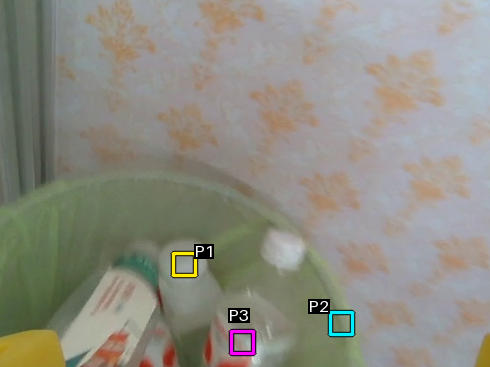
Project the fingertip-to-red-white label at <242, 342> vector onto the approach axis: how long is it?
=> It's 6.3in.
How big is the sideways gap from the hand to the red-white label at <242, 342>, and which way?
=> Roughly 0.7in to the left for the red-white label at <242, 342>.
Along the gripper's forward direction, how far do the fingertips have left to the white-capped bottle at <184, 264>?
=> Estimated 8.6in.
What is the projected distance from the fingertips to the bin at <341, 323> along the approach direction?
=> 6.5in along the approach axis.
